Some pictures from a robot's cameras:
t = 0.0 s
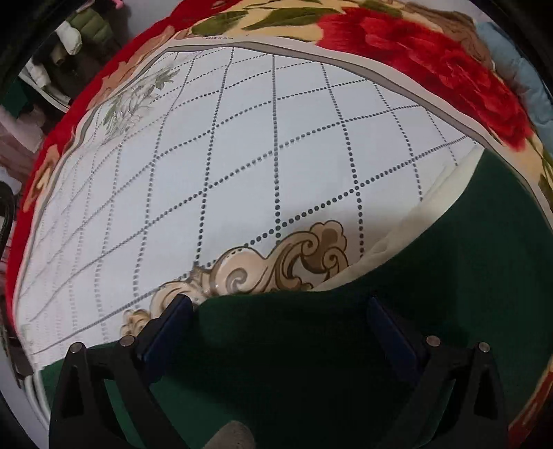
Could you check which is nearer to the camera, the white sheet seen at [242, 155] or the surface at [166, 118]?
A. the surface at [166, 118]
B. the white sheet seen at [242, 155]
B. the white sheet seen at [242, 155]
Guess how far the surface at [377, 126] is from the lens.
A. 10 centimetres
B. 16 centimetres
B. 16 centimetres
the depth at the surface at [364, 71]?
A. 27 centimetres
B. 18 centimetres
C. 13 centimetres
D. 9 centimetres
B. 18 centimetres
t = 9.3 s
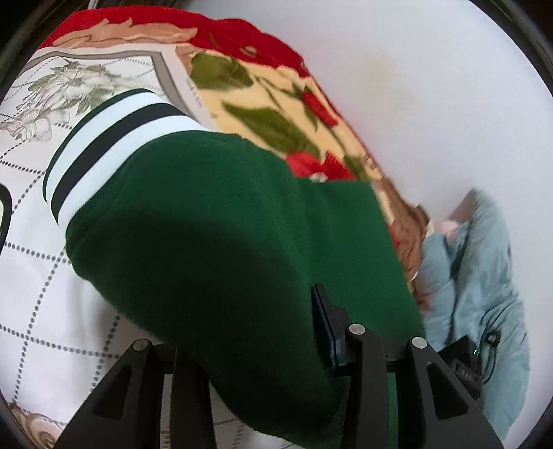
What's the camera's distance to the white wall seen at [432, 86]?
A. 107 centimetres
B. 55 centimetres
B. 55 centimetres
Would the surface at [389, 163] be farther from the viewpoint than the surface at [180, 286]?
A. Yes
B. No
A. Yes
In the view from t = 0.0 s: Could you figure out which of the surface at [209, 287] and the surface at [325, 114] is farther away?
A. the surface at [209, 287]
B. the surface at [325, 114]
B. the surface at [325, 114]
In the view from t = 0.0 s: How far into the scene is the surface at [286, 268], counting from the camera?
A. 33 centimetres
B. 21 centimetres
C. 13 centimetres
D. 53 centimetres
C. 13 centimetres
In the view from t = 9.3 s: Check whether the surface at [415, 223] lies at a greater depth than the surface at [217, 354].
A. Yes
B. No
A. Yes
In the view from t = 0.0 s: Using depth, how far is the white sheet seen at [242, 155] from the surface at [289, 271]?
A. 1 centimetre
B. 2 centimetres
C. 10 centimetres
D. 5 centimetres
C. 10 centimetres
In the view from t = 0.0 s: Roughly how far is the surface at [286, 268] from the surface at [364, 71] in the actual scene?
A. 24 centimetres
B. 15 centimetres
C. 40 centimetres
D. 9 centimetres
A. 24 centimetres
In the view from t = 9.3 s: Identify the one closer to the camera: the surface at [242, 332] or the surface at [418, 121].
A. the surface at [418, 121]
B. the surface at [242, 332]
B. the surface at [242, 332]
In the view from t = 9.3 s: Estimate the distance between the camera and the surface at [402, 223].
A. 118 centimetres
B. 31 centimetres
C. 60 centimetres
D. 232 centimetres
C. 60 centimetres
